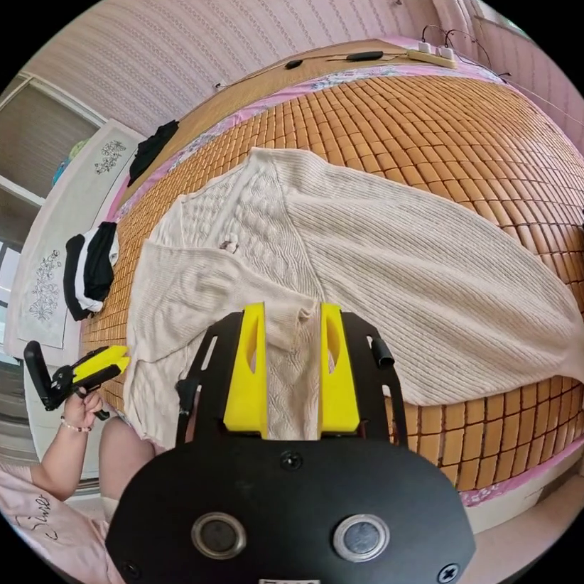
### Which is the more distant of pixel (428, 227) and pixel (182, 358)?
Pixel (182, 358)

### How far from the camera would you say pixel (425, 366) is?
Roughly 6.3 inches

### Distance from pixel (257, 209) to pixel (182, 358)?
Roughly 10.2 inches

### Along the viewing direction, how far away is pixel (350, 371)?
Roughly 2.9 inches

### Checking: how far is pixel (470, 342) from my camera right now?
Roughly 5.7 inches

